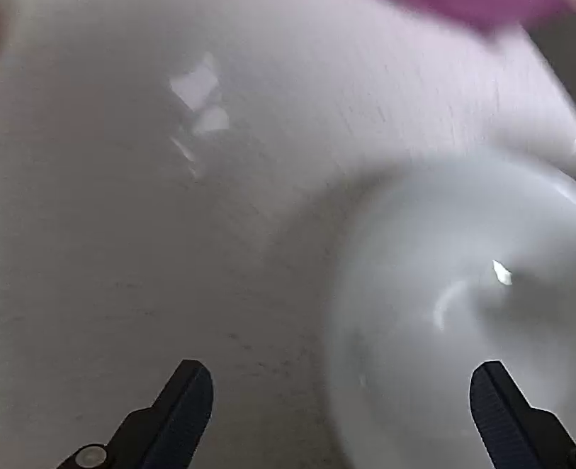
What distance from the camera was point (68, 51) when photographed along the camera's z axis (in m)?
0.240

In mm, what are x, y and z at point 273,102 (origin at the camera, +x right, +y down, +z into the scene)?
(-9, -77, 247)

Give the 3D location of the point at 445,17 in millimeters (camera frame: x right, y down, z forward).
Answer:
(129, -188, 323)

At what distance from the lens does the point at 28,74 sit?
0.228 metres

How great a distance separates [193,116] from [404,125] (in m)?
0.127

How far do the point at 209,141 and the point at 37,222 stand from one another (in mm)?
99

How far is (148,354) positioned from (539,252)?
19.8cm

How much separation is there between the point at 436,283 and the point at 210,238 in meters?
0.109

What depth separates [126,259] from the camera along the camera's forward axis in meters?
0.190

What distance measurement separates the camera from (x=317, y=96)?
25.5 centimetres

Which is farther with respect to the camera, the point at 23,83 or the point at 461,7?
the point at 461,7

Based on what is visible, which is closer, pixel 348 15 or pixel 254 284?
pixel 254 284

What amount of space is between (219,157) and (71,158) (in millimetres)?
81

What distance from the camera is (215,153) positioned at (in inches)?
8.85

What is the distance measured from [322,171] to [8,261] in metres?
0.167

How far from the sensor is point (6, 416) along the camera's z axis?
0.501ft

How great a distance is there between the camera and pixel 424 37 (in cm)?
30.3

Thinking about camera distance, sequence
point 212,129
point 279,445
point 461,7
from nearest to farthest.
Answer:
point 279,445
point 212,129
point 461,7

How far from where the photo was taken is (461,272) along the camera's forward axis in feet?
0.658

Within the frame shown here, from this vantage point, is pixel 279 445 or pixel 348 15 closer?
pixel 279 445

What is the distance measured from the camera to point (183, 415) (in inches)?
3.61

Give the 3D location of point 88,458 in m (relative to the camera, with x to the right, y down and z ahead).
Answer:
(-0.040, 0.042, 0.070)

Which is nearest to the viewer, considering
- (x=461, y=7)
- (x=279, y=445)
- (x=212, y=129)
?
(x=279, y=445)
